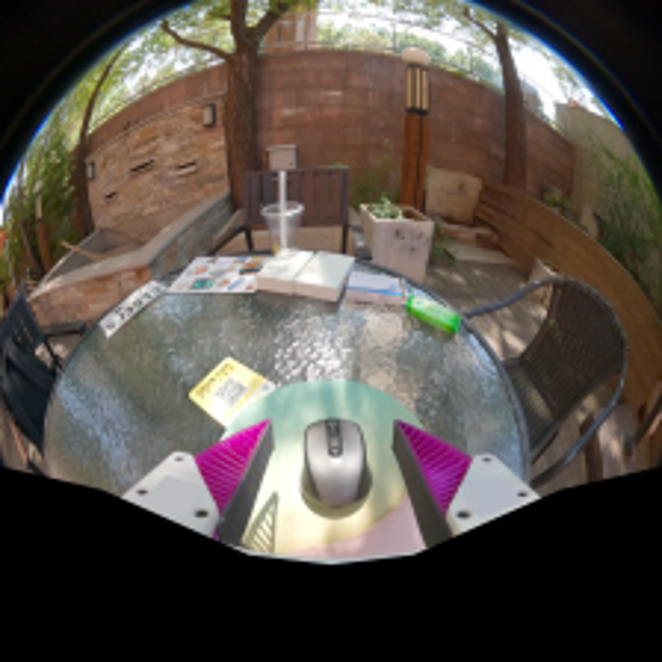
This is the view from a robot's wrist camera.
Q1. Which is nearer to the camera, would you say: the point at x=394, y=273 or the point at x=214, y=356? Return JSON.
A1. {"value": "point at x=214, y=356"}

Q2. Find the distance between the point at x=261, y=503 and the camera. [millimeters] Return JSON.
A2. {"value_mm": 192}

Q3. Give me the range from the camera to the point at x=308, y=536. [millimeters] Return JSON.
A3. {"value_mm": 170}

